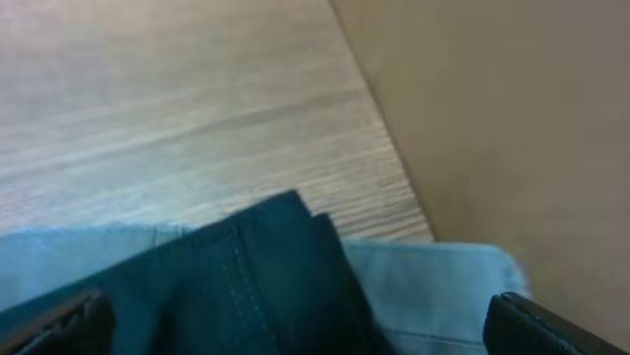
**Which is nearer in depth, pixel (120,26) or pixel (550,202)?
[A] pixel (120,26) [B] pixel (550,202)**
B

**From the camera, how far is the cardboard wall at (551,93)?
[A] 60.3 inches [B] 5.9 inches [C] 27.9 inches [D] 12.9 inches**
B

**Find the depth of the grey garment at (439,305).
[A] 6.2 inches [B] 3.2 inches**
A

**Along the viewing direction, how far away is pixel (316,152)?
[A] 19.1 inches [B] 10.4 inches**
B

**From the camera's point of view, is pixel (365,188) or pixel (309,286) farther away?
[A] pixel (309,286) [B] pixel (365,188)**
B

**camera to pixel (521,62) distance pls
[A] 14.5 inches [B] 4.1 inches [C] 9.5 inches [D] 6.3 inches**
D

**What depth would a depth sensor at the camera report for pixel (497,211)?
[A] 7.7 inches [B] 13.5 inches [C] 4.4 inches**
A

